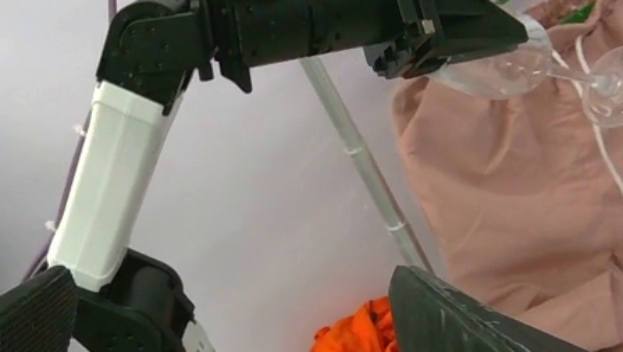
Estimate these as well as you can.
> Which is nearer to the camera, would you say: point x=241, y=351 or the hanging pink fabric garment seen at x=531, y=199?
The hanging pink fabric garment seen at x=531, y=199
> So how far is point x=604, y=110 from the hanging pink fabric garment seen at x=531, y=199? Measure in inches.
4.7 inches
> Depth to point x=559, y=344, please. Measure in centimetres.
9.9 centimetres
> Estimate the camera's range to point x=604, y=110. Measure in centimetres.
69.9 centimetres
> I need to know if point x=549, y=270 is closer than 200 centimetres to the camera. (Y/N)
Y
